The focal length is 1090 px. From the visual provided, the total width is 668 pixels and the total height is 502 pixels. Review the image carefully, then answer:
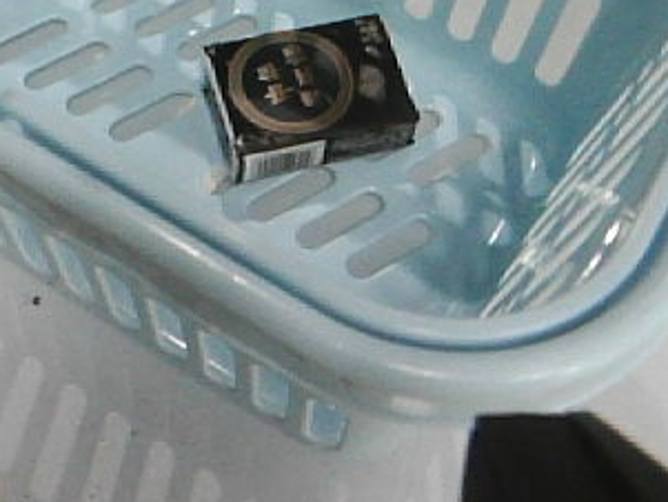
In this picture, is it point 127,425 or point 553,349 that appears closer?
point 553,349

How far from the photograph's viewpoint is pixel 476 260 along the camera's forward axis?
0.420m

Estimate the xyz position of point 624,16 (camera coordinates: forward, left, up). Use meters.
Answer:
(0.381, -0.097, 0.079)

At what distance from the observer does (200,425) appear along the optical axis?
1.273 ft

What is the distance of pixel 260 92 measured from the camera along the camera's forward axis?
0.411 meters

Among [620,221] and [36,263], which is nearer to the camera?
[620,221]

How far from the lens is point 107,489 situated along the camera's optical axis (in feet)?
1.230

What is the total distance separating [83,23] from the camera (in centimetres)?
45.1

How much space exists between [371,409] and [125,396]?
0.192 metres

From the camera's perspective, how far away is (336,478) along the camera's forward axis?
1.265 ft

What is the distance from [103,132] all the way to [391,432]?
16.5 cm

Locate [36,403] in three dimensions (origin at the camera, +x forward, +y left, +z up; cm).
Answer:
(38.5, 10.6, -5.5)

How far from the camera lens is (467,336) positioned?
8.33 inches

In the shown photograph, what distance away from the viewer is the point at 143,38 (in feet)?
1.479

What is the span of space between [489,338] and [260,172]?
0.705 ft

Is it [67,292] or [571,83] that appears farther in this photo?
[571,83]

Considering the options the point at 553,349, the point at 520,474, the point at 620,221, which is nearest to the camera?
the point at 520,474

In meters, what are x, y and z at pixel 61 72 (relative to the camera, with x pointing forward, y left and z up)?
(0.439, 0.112, 0.074)

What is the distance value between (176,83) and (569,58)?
0.153m

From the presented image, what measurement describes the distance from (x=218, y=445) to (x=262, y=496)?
0.92 inches

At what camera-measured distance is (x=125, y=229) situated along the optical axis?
215 millimetres

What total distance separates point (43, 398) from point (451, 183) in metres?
0.176

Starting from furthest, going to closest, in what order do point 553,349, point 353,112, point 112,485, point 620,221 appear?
point 353,112 → point 112,485 → point 620,221 → point 553,349
